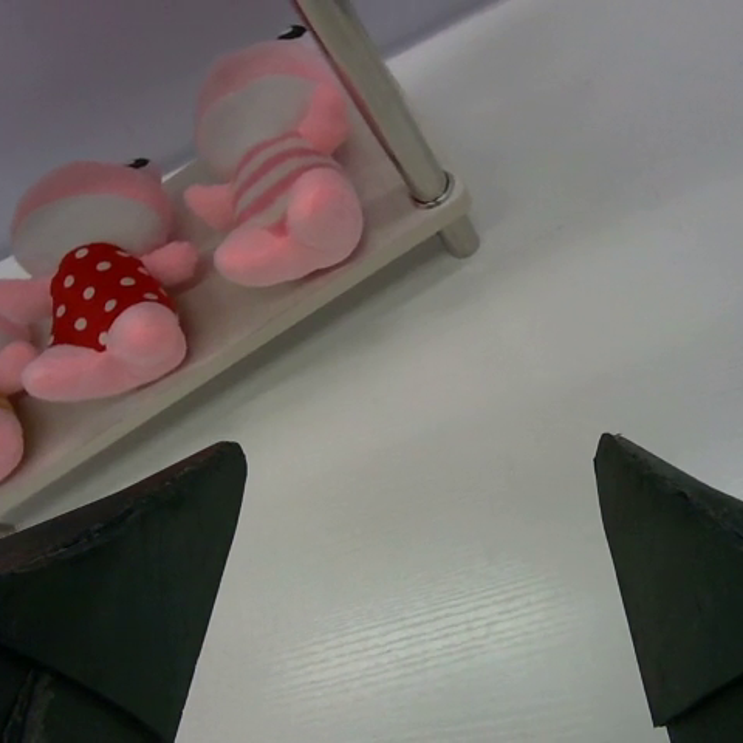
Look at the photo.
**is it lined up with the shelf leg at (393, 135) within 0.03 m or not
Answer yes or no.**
no

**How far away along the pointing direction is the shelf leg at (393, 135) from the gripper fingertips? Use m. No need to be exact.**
around 0.24 m

